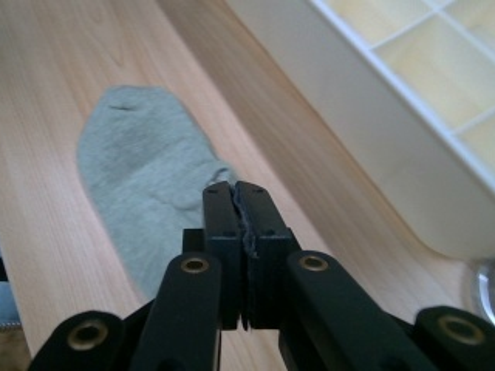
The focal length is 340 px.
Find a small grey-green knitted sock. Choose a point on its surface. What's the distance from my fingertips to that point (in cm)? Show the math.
Where the fingertips would meet: pixel (230, 211), depth ≈ 11.2 cm
Small grey-green knitted sock: pixel (150, 166), depth ≈ 20.8 cm
Ahead = object depth - fingertip depth = 20.8 - 11.2 = 9.6 cm
Right of the fingertips ≈ -4.1 cm
Down from the fingertips ≈ -2.1 cm
Total distance = √(ahead² + right² + down²) = √(9.6² + (-4.1)² + (-2.1)²) = 10.6 cm
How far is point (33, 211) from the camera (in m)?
0.219
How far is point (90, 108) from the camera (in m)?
0.238
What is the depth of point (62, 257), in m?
0.206
